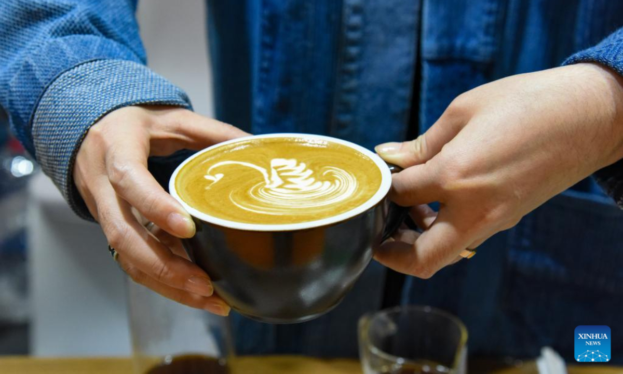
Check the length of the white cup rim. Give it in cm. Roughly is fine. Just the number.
11
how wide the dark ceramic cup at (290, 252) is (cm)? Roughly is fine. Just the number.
10
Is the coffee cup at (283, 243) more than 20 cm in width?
No
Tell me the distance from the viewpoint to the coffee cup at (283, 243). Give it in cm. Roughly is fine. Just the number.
46
